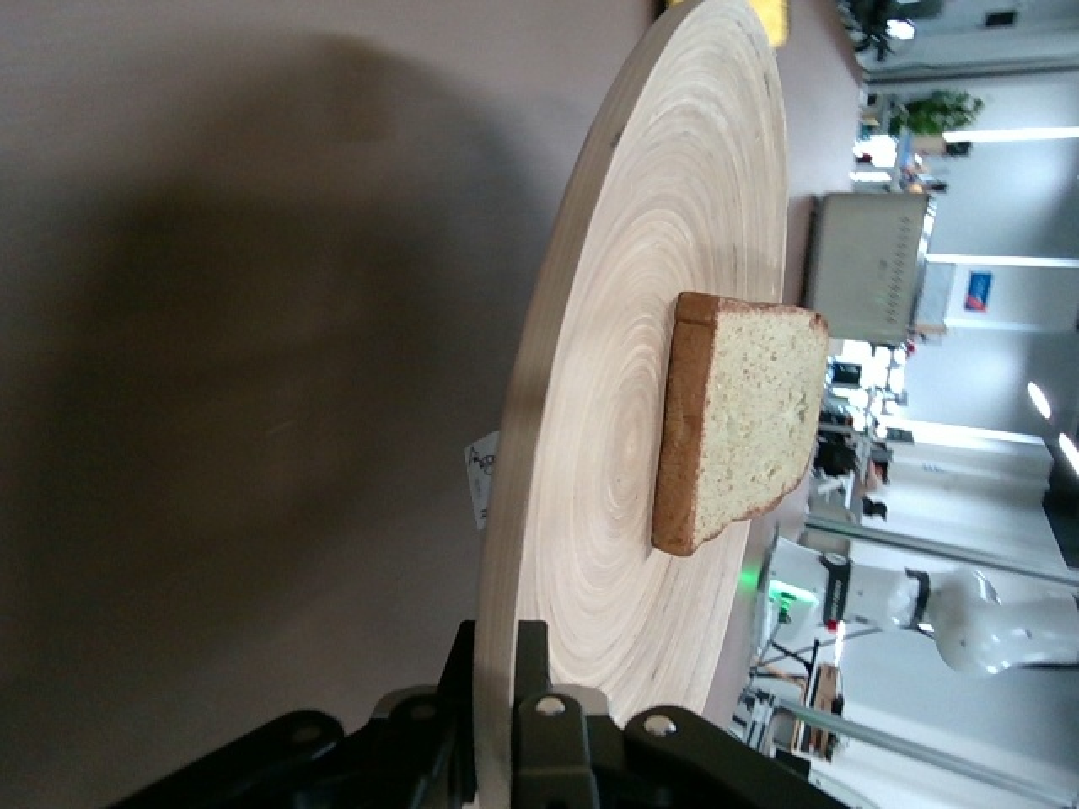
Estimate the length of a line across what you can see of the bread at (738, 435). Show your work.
Physical span ~ 9.9 cm
Edges: (727, 527), (755, 303)
Span in pixels = sqrt((755 - 727)**2 + (527 - 303)**2) = 226 px
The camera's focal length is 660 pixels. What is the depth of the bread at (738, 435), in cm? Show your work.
Distance = focal length * physical span / span in pixels = 660 * 9.9 / 226 = 28.9 cm
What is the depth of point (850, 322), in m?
1.10
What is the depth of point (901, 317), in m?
1.05
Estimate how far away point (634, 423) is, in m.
0.23
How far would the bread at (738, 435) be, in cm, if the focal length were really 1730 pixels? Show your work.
Distance = focal length * physical span / span in pixels = 1730 * 9.9 / 226 = 75.8 cm
